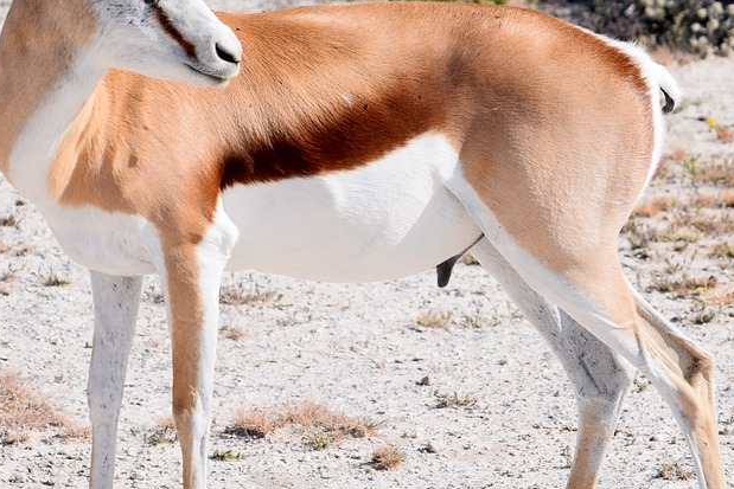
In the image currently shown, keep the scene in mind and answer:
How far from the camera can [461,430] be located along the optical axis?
13.6 metres

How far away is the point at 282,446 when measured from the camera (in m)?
13.2

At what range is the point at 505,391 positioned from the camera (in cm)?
1435

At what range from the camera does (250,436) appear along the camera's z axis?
13.3 meters

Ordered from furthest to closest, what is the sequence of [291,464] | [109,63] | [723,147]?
[723,147], [291,464], [109,63]

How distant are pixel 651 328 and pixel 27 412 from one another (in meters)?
4.03

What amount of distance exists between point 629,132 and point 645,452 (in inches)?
133

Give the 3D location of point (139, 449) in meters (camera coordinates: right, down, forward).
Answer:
(-0.94, 0.85, 13.03)

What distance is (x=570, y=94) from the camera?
989cm

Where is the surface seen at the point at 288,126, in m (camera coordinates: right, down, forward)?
(-0.24, -0.37, 9.73)

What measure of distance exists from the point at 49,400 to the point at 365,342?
82.4 inches

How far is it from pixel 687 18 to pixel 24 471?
1231 cm

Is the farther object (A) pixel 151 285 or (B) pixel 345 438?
(A) pixel 151 285

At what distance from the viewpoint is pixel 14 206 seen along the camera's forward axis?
17.9 meters

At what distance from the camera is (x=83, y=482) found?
40.8 ft

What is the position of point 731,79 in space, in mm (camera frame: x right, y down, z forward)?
(2590, -1173, 22345)

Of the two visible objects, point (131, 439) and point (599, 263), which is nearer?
point (599, 263)

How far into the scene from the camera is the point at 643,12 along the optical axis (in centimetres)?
2405

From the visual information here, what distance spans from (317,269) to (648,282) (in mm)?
6595

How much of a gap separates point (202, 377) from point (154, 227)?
51cm

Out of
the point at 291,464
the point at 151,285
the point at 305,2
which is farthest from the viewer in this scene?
the point at 305,2

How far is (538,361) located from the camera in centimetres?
1499

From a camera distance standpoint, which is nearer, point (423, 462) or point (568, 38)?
point (568, 38)
